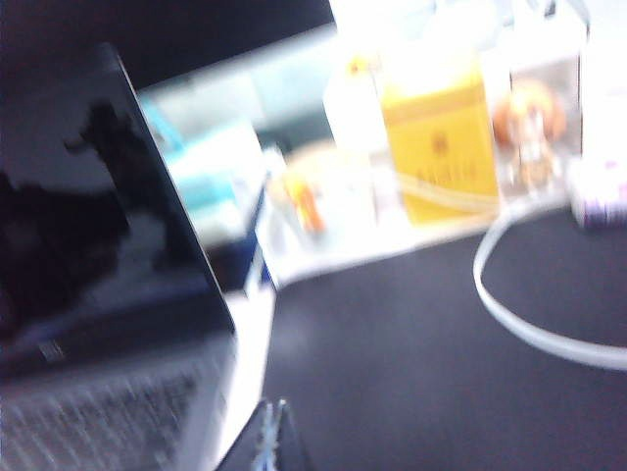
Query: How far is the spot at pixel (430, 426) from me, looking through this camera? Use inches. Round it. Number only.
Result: 10
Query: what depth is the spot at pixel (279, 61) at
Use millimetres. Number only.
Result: 602
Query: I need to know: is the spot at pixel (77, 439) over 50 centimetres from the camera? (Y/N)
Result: N
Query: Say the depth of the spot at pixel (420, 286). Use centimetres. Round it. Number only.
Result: 37
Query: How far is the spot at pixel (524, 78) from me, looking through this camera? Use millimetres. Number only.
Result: 409
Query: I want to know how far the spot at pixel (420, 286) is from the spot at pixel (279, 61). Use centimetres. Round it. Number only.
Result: 39
